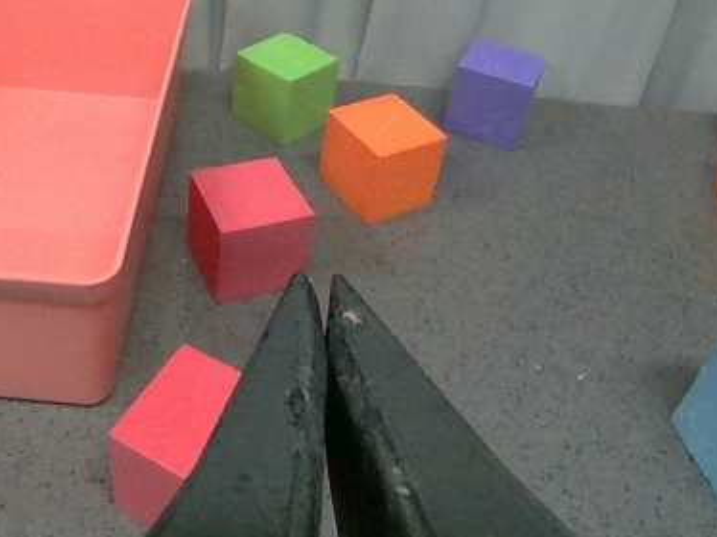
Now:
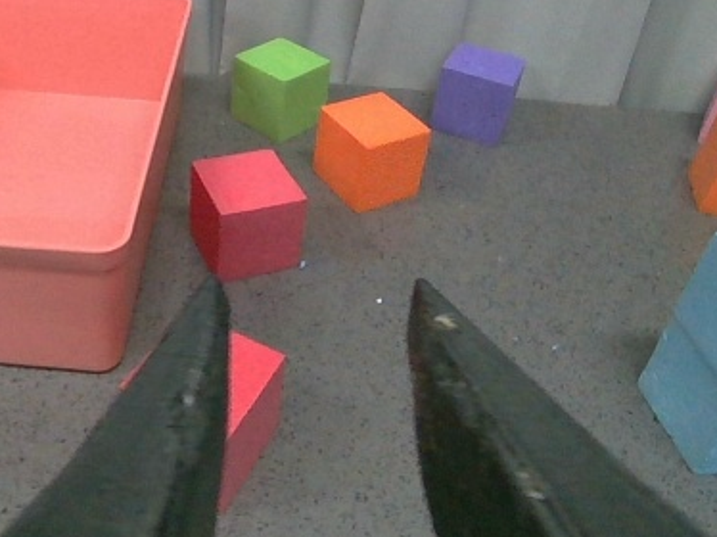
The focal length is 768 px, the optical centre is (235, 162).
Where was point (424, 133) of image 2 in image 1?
[439, 140]
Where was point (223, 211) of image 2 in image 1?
[224, 229]
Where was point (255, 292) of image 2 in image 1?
[258, 313]
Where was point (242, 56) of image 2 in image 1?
[244, 53]
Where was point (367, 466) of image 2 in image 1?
hidden
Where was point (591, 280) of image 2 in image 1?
[617, 301]
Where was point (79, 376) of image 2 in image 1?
[66, 410]
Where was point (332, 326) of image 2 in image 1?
hidden
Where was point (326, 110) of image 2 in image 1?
[335, 113]
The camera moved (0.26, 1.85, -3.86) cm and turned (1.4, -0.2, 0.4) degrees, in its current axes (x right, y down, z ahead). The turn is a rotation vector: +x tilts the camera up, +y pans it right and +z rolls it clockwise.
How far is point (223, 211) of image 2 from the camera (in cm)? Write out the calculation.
Match in image 1: (224, 229)
Lens distortion: small
Corrected for the turn = (224, 229) rotated by (-1.4, 0.2, -0.4) degrees = (227, 248)
Parallax in y = 248 − 211 = 37 px
Pixels from centre = 248 − 162 = 86 px
Depth = (focal length × move down − pixels from centre × move ahead) / parallax = (768 × 1.85 − 86 × (-3.86)) / 37 = (1420.8 − (-331.96)) / 37 = 1752.76 / 37 = 47.4 cm
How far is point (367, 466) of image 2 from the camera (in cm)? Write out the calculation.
Match in image 1: hidden, so can't triangulate
Depth ≈ 39.6 cm
